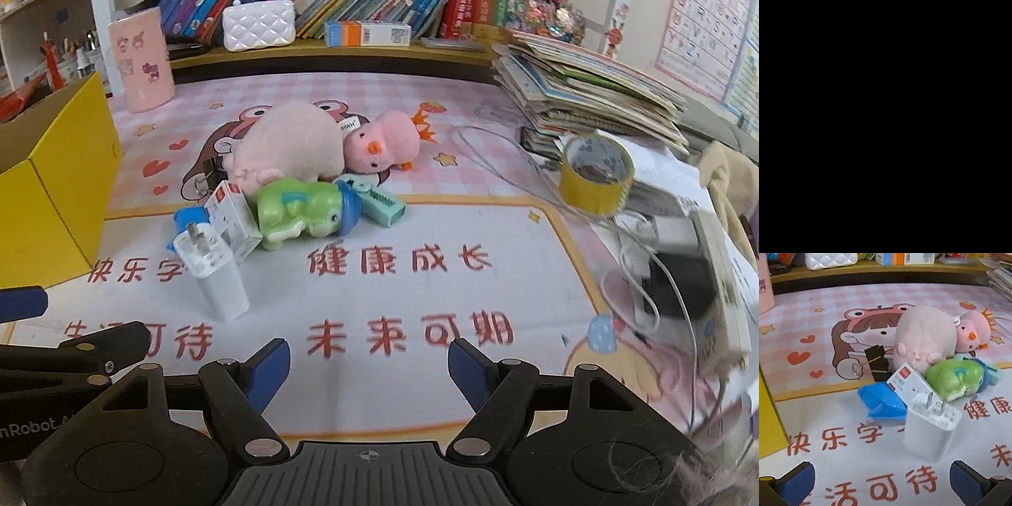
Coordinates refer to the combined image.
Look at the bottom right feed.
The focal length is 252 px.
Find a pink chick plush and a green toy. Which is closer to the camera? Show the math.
Pink chick plush: at (974, 330), depth ≈ 32.9 cm
Green toy: at (956, 377), depth ≈ 24.6 cm
Depths: 24.6 < 32.9
Answer: green toy
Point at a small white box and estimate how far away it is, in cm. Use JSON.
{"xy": [907, 381], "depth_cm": 25.4}
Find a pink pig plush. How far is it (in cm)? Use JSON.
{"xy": [924, 337], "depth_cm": 26.3}
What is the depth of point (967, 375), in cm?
25.9
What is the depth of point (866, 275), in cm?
56.2
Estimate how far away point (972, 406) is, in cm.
27.8
